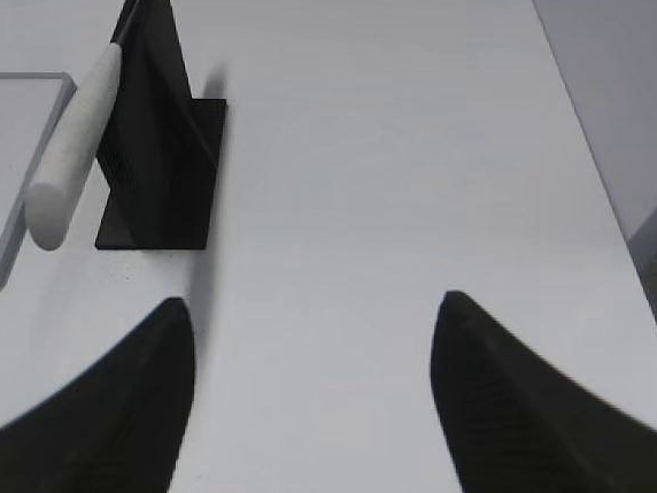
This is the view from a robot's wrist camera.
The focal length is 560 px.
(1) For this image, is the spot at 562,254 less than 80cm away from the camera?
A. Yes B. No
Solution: A.
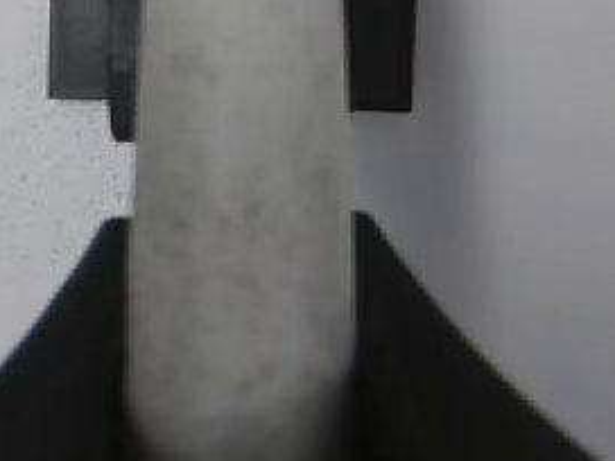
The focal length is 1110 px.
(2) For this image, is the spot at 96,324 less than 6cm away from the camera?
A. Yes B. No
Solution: B.
